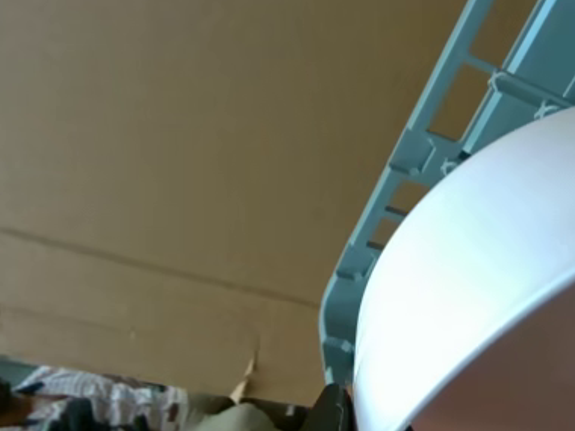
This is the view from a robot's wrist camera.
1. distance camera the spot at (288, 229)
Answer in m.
0.437 m, roughly.
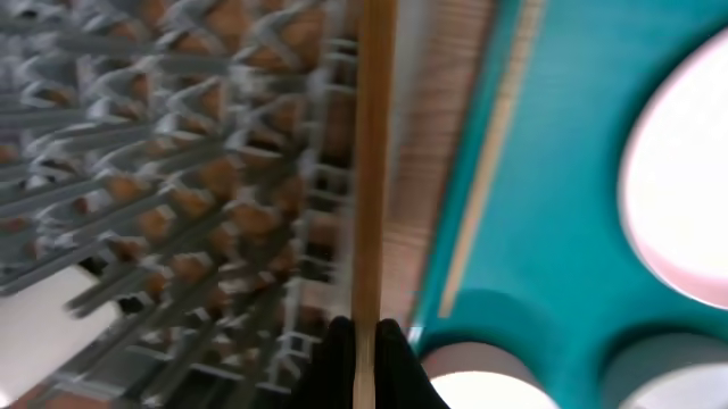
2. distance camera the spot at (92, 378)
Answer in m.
0.296 m, roughly.
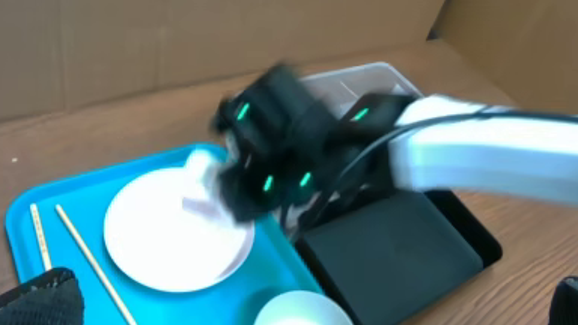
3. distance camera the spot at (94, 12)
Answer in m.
0.660 m, roughly.
